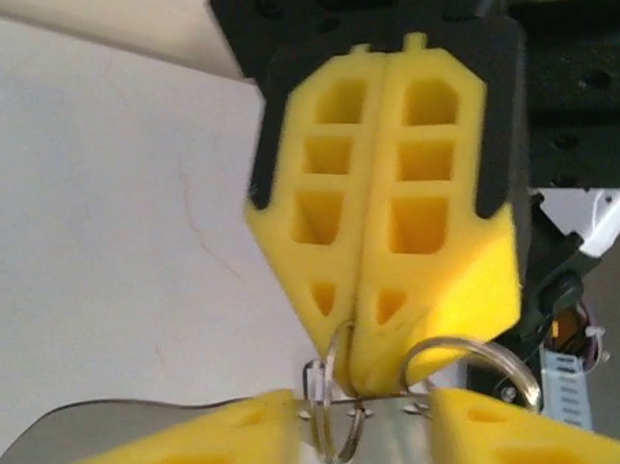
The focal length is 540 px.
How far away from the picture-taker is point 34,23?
0.787 meters

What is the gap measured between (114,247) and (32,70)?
318mm

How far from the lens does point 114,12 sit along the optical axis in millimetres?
750

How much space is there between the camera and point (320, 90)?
0.107 m

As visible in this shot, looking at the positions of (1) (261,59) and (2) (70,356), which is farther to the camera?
(2) (70,356)

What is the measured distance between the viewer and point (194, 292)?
0.513m

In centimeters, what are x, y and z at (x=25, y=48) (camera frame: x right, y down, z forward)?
(-37.2, -24.1, 72.6)

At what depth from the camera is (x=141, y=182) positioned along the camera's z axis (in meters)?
0.596

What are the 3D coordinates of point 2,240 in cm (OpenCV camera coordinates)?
(-28.6, 0.8, 52.4)

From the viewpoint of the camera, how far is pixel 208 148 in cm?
64.8

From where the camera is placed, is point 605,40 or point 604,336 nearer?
point 605,40

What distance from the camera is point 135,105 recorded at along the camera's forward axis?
26.79 inches

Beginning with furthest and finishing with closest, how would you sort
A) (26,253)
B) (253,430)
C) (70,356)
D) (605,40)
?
(26,253) → (70,356) → (605,40) → (253,430)

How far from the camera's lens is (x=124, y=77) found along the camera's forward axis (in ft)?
2.346

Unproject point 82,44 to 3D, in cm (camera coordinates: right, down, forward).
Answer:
(-30.9, -25.6, 74.9)

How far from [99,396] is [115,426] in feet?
0.098

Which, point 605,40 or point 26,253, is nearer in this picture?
point 605,40

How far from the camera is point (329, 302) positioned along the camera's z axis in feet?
0.317

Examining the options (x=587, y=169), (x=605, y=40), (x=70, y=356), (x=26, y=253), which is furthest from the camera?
(x=26, y=253)

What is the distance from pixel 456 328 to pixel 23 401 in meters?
0.430

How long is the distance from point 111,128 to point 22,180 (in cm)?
11.7

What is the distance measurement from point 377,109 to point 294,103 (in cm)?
1.8

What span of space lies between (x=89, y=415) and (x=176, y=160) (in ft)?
0.981
